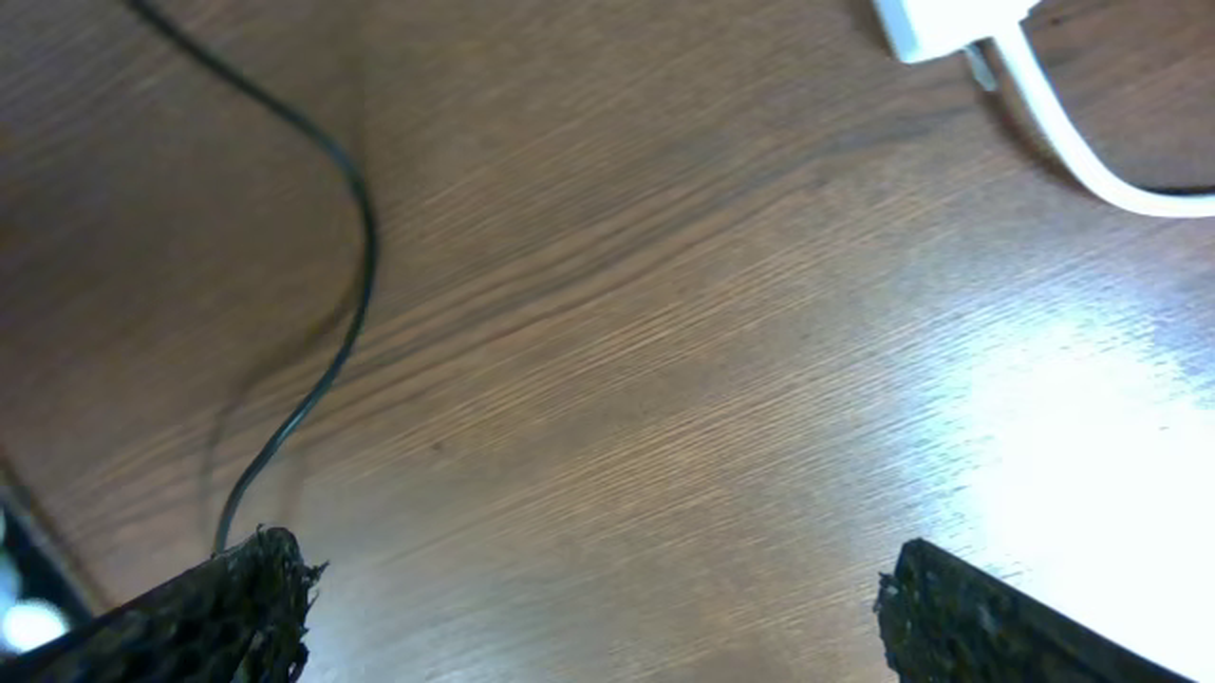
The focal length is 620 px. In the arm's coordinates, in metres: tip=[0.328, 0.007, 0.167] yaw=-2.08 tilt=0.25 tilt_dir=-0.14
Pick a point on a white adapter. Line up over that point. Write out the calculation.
White adapter: pixel (934, 27)
Where the gripper would land: (643, 341)
Error right in the picture ≈ 0.100 m
Error up in the picture ≈ 0.118 m
Picture right, in the arm's axes = (cos(yaw), sin(yaw)) = (cos(-2.08), sin(-2.08)) = (-0.487, -0.873)
Picture up, in the arm's axes = (-sin(yaw), cos(yaw)) = (0.873, -0.487)
Move = error right × picture right + error up × picture up = 0.100 × (-0.487, -0.873) + 0.118 × (0.873, -0.487) = (0.054, -0.145) m
Goal = tip + move = (0.328, 0.007) + (0.054, -0.145) = (0.382, -0.138) m
Length of the move = √(0.054² + (-0.145)²) = 0.155 m
Lined up already (within 0.02 m)? 0.155 ≥ 0.02, so no
